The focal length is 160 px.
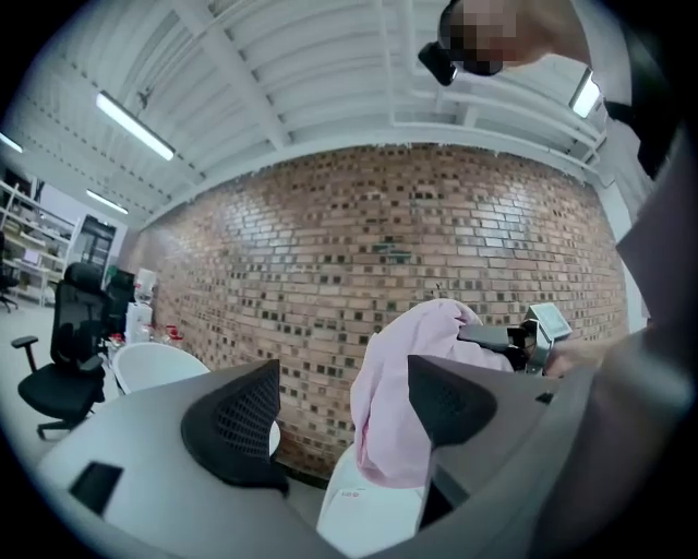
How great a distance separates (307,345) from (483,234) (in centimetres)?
118.3

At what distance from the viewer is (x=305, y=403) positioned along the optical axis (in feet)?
2.563

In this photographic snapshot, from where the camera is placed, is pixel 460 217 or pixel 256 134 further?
pixel 256 134

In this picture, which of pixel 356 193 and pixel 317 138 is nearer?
pixel 356 193

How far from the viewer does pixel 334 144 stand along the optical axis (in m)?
1.183

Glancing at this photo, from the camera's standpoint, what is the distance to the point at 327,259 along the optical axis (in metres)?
0.946

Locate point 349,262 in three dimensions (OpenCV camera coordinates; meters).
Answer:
(0.016, -0.083, 0.909)

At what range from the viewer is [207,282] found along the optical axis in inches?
46.16

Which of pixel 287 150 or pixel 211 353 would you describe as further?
pixel 287 150

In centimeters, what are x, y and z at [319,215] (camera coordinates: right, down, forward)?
(-18.1, -40.7, 103.5)

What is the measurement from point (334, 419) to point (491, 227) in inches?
55.27

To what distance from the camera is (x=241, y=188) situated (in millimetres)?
1358

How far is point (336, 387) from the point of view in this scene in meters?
0.770

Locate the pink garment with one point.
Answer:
(393,405)

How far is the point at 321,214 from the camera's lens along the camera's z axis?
1033mm

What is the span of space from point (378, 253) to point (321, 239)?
0.364 metres

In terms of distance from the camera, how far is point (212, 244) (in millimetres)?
1272

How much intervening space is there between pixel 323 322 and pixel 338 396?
41.0 cm
